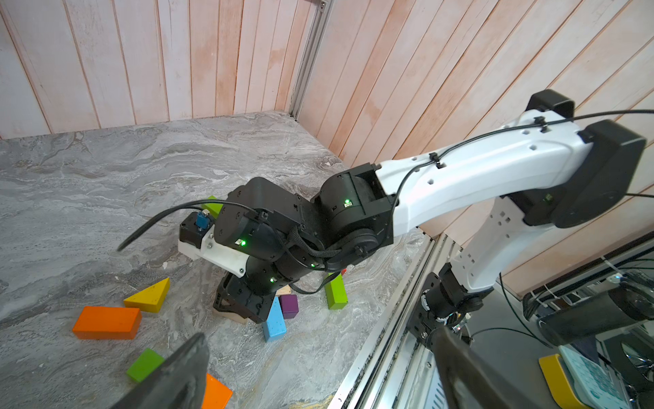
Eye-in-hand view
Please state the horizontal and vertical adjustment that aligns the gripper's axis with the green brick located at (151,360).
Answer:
Left by 21 cm; down by 19 cm
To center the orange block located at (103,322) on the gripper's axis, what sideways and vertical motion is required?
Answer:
Left by 27 cm; down by 16 cm
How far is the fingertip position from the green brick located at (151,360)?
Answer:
Approximately 30 cm
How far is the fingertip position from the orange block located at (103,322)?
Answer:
Approximately 34 cm
